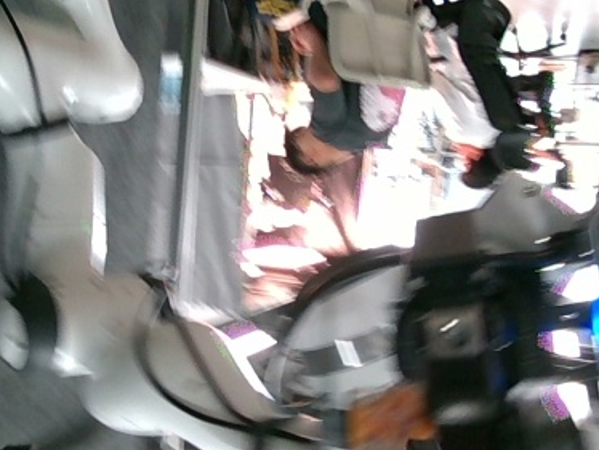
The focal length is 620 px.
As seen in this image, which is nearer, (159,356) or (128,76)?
(159,356)

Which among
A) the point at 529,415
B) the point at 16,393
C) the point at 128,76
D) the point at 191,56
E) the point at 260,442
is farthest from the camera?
the point at 191,56

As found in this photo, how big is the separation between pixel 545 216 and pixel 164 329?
37.5 centimetres

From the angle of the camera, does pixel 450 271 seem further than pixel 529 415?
Yes

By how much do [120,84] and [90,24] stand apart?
8.4 centimetres

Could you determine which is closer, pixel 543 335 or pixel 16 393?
pixel 543 335

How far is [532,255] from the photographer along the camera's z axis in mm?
267

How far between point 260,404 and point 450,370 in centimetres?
25.6

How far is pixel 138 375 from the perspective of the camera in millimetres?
530

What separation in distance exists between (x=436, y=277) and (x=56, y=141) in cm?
56.3

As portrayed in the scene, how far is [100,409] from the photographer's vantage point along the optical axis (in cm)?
55.7

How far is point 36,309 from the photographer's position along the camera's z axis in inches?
22.18

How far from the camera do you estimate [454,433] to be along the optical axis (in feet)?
0.82

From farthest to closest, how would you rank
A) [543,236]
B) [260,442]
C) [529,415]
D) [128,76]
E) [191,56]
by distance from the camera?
[191,56]
[128,76]
[260,442]
[543,236]
[529,415]

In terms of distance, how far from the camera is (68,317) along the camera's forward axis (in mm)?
560

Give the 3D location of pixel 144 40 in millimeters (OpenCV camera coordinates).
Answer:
(-364, -433, 1435)

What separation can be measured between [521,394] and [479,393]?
0.66 inches

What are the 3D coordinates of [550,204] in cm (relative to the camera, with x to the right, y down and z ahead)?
(11.0, -0.9, 27.8)

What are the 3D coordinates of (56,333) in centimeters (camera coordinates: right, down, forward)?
(-22.1, 9.9, 55.2)

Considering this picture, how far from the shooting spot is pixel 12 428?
1.11 m

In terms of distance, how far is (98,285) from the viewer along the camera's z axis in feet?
1.98

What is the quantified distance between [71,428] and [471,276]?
1.22m

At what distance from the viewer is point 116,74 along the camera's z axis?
80.9 cm
